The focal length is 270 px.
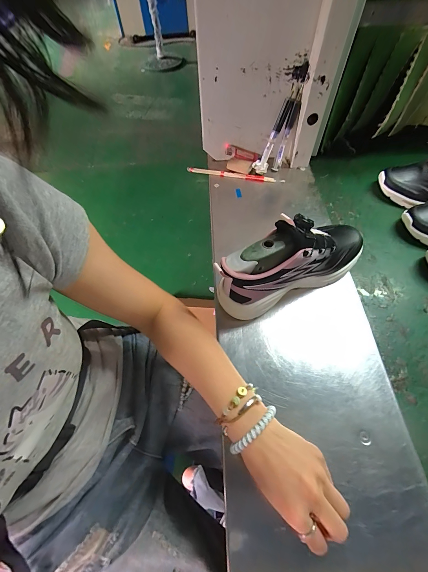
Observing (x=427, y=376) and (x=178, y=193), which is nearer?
(x=427, y=376)

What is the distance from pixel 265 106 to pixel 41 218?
51.6 centimetres

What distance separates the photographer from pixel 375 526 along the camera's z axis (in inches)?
11.47

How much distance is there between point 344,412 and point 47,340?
0.358 meters

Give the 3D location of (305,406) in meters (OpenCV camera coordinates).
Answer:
(0.122, 0.160, 0.355)

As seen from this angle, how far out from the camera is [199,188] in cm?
169.0

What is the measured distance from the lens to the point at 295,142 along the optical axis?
573 millimetres

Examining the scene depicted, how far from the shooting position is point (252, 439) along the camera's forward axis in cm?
28.2

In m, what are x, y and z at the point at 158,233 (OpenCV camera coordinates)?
(-0.338, -0.317, 1.626)

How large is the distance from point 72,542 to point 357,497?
1.174 ft

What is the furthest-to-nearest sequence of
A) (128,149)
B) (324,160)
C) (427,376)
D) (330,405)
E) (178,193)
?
1. (128,149)
2. (178,193)
3. (324,160)
4. (427,376)
5. (330,405)

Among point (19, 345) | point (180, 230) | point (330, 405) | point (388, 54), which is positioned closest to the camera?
point (19, 345)

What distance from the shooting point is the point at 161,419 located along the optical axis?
438 mm

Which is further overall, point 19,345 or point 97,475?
point 97,475

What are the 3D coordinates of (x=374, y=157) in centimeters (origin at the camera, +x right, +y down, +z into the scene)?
(38.9, -31.2, 64.7)

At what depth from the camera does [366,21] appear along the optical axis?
0.412m

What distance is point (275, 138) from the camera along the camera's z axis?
1.816 ft

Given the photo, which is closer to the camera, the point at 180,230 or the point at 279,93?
the point at 279,93

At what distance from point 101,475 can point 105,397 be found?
0.333 ft

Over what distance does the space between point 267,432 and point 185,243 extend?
1300mm

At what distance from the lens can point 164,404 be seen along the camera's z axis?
436mm

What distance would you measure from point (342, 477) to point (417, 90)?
2.354ft

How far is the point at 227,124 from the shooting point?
0.579 m
